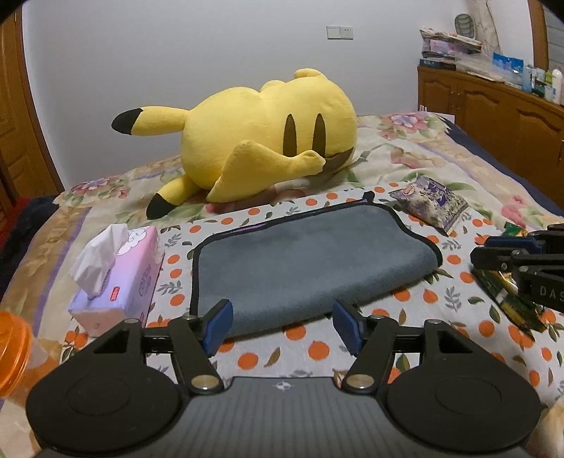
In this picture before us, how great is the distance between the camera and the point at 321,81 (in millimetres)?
492

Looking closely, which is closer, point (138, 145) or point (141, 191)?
point (141, 191)

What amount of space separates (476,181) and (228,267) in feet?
2.010

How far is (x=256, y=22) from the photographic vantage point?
1080mm

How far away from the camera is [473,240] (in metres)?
0.338

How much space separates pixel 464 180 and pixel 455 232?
0.253m

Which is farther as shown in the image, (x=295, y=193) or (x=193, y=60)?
(x=193, y=60)

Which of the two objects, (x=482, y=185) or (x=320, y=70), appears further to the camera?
(x=320, y=70)

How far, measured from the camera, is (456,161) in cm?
60.3

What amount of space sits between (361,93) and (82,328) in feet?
5.943

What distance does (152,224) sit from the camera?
505mm

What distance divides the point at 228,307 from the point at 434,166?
670 millimetres

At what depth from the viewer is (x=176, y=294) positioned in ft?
1.051

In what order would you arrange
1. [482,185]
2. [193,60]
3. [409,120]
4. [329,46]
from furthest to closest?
[329,46], [193,60], [409,120], [482,185]

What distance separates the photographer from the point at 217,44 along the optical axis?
1.121 meters

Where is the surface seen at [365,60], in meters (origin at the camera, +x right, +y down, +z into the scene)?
(0.518, -1.182, 1.324)

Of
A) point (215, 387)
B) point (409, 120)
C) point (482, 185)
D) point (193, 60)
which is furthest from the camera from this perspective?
point (193, 60)

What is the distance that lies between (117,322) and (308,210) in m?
0.332

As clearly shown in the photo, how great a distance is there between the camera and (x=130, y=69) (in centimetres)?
106.0

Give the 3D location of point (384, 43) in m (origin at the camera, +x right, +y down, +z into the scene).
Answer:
(0.659, -1.320, 1.256)

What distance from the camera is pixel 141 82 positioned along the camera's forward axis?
3.724ft

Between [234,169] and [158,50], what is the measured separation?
1.307m

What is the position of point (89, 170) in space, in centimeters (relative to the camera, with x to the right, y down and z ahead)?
(-130.7, -49.2, 134.4)
